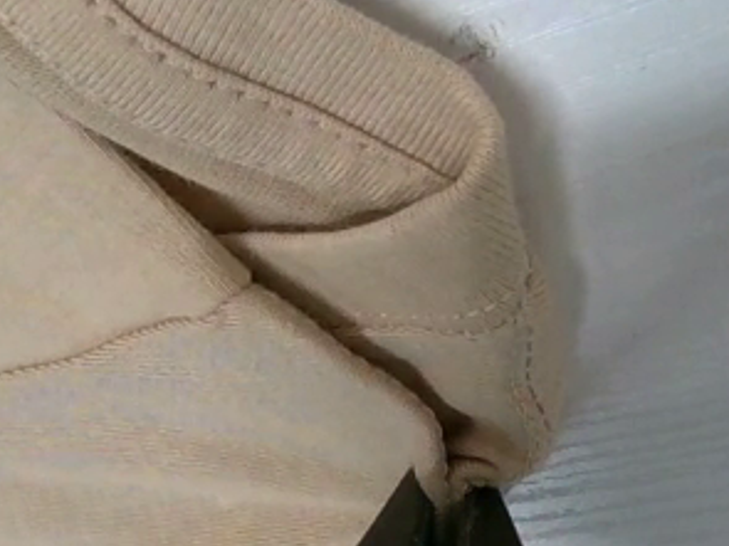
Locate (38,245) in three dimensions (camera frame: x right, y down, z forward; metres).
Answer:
(-0.042, -0.003, 0.135)

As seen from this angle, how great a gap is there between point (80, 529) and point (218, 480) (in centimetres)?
4.2

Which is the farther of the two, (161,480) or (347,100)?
(161,480)

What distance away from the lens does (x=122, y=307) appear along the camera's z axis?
0.138 meters

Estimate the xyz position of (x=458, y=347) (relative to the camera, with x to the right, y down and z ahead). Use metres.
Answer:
(0.012, 0.010, 0.123)

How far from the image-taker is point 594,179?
10.3cm

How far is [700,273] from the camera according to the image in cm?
10.6

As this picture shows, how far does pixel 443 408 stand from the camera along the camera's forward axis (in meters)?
0.133

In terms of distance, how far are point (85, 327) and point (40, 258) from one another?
0.040ft

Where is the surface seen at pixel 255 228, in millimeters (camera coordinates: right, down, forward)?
(-13, -5, 124)

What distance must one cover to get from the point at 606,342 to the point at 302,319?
4.0cm

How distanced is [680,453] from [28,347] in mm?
97

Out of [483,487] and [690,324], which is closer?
[690,324]

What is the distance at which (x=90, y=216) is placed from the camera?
0.129 meters

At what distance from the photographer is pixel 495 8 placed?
0.095 metres

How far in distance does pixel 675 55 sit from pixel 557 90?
0.041 feet

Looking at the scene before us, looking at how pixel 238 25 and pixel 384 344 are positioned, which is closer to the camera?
pixel 238 25

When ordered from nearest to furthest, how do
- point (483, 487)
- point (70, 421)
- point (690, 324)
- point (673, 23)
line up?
point (673, 23)
point (690, 324)
point (483, 487)
point (70, 421)

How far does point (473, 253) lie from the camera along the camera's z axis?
0.368ft

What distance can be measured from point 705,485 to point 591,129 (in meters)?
0.059

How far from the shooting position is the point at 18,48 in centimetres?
11.2

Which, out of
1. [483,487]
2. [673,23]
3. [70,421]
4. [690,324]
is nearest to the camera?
[673,23]

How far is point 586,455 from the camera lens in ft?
0.438
